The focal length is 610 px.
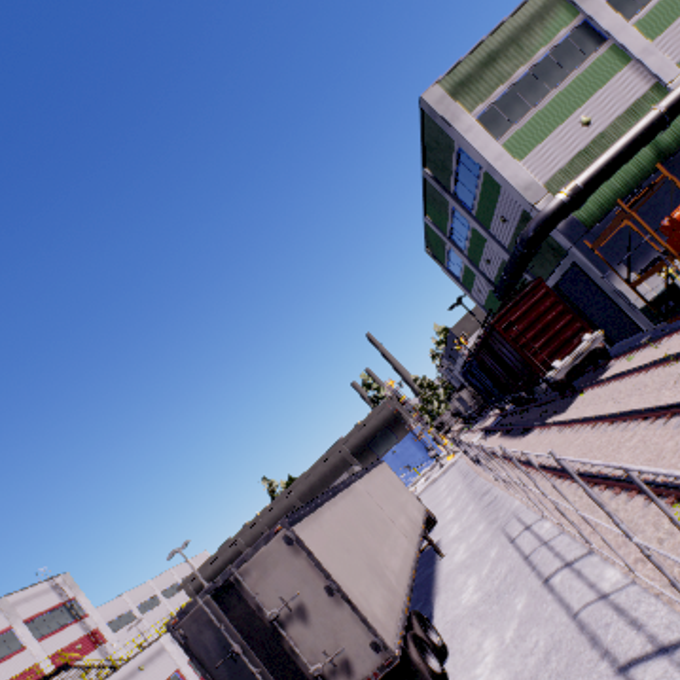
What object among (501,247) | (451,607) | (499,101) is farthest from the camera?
(501,247)

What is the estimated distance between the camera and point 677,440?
1053cm

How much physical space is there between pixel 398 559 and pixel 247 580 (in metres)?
5.29

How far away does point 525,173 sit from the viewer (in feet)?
91.0

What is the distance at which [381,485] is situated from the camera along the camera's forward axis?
19734 mm

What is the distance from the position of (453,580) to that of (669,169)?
21110 mm

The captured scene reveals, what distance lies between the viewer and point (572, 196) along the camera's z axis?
25.9 m

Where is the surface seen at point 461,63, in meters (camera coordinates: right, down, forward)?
(5.81, -13.01, 29.22)

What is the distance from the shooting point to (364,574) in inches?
437

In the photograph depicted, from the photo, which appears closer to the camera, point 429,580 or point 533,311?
point 429,580

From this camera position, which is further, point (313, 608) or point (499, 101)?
point (499, 101)

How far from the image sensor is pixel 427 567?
21.2 m

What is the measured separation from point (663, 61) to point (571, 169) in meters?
6.30

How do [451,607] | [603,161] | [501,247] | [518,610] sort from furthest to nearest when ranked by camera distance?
[501,247], [603,161], [451,607], [518,610]

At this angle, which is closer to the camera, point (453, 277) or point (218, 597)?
point (218, 597)

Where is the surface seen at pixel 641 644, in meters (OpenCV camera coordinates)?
(3.21, 3.24, 6.21)

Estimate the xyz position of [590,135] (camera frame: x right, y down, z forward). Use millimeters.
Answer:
(11426, -9230, 27767)

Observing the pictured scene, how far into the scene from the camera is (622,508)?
9646 mm

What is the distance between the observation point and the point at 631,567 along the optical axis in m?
7.51

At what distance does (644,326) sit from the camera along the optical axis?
26740mm

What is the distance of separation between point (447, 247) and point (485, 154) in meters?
18.4

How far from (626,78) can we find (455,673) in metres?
27.2

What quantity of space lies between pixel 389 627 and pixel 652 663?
505cm
